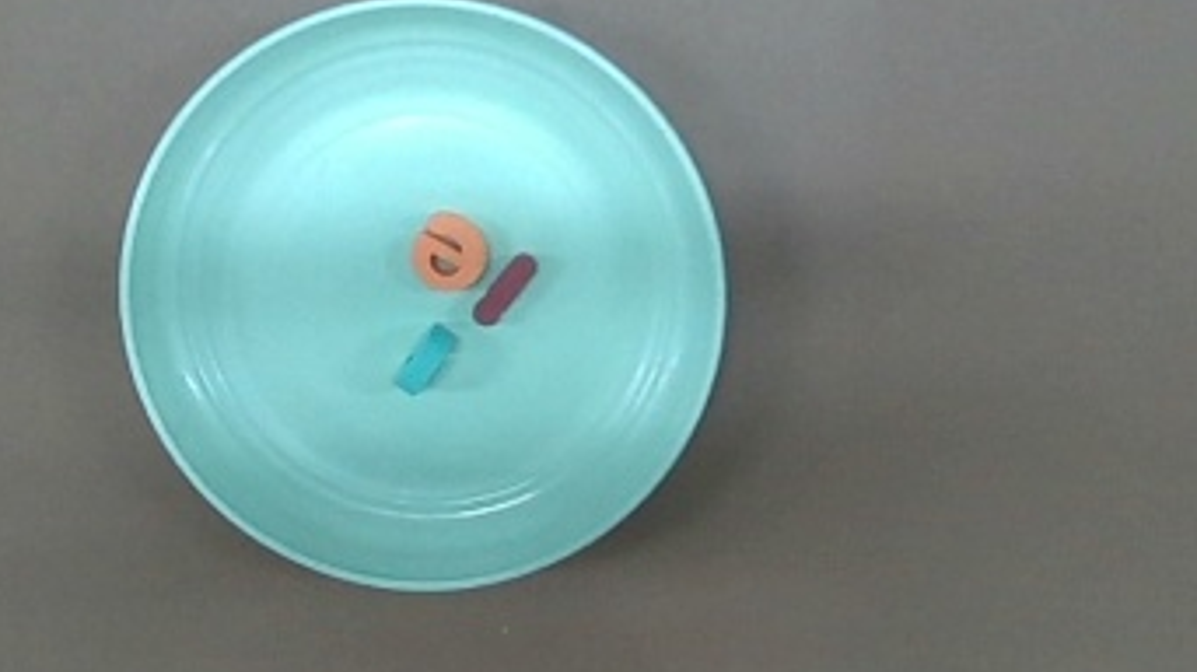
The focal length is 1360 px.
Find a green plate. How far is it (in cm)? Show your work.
Position in the image: (278, 309)
Endpoints: (120, 294), (722, 294)
Size in the image = 722 − 120 = 602 px
Physical size ≈ 19.7 cm
Depth = focal length × physical size / size in the image = 1360 × 19.7 / 602 = 44.5 cm
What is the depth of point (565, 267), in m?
0.461
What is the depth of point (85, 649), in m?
0.494
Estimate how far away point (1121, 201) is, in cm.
45.7
